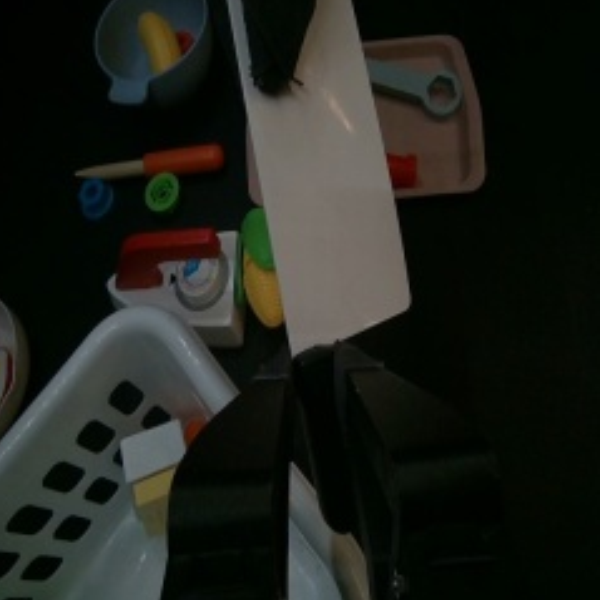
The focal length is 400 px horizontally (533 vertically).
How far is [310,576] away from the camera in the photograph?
0.27m

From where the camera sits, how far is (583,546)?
26.7 cm

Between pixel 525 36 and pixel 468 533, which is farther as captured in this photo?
pixel 525 36

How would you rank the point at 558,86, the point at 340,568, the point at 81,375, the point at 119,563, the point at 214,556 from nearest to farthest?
1. the point at 214,556
2. the point at 340,568
3. the point at 81,375
4. the point at 119,563
5. the point at 558,86

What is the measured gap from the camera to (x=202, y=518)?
70mm

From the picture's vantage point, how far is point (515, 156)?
1.194 feet

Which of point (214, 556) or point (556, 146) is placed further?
point (556, 146)

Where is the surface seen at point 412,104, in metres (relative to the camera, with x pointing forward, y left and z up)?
(0.392, -0.114, 0.148)

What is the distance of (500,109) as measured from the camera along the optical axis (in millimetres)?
382

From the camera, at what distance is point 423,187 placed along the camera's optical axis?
1.190ft

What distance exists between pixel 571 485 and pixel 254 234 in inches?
10.83

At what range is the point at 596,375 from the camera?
0.980 ft

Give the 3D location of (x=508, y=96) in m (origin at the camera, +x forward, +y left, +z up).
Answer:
(0.385, -0.208, 0.152)

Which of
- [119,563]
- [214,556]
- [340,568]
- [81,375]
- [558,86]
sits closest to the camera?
[214,556]

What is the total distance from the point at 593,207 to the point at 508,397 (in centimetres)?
15.9

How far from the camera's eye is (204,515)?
0.232 ft

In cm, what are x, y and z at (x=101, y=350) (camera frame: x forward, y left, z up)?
(21.9, 11.0, -2.1)

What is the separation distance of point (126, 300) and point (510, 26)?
1.440 feet

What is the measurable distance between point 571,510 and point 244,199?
0.33 m

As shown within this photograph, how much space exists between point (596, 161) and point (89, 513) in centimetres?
47.1

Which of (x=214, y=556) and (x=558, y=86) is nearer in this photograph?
(x=214, y=556)

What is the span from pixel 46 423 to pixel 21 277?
232 mm

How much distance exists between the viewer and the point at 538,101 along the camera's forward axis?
14.96 inches
